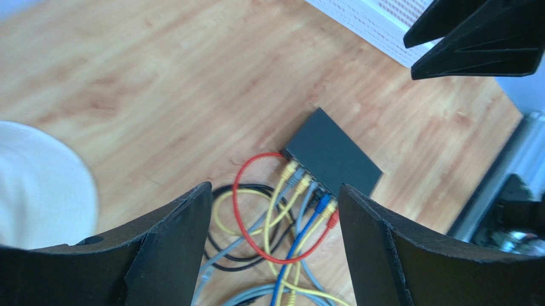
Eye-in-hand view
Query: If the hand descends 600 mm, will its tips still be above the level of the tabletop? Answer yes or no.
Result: no
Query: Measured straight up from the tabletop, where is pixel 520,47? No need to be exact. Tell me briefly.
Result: It's 300 mm up.
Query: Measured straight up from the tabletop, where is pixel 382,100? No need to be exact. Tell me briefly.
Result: It's 0 mm up.
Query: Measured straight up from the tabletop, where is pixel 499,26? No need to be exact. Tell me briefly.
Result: Its height is 301 mm.
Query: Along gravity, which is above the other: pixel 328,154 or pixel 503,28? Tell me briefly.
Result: It's pixel 503,28.
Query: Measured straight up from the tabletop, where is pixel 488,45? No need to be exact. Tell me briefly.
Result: Its height is 289 mm.
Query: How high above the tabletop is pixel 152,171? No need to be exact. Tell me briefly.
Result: Its height is 0 mm.
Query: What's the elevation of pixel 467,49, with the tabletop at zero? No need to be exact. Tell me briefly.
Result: It's 280 mm up.
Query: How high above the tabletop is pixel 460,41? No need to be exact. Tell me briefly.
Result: Its height is 283 mm.
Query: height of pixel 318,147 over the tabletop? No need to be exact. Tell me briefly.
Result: It's 31 mm up.
